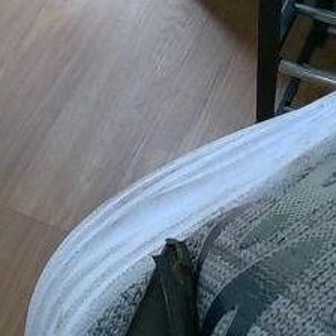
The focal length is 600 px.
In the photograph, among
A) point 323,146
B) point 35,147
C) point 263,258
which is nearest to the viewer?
point 263,258

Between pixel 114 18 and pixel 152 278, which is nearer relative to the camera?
pixel 152 278

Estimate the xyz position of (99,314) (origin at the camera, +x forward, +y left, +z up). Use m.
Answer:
(0.109, 0.012, -0.026)

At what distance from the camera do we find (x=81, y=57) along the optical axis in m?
0.848

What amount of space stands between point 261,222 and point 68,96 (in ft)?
2.433

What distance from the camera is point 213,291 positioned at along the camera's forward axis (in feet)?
0.265

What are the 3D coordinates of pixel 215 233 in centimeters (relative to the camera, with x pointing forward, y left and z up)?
(10.0, -0.8, -1.1)

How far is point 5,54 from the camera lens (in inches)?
34.09

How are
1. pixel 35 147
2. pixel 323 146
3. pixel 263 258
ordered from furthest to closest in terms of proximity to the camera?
pixel 35 147
pixel 323 146
pixel 263 258

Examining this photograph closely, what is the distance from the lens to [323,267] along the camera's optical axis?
3.01 inches

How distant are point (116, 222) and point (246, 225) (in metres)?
0.055

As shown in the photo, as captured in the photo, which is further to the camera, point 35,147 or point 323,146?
point 35,147

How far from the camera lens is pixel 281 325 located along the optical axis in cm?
7.1

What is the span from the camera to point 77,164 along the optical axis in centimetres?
76.0

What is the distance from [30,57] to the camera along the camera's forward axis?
858 mm

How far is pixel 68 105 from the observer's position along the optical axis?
31.80 inches

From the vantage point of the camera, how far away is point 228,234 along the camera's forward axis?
0.098 metres

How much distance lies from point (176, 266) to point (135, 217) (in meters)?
0.058

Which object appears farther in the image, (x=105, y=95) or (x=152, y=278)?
(x=105, y=95)

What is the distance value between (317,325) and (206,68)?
768mm

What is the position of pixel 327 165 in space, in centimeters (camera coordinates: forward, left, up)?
(10.8, -2.8, 0.1)
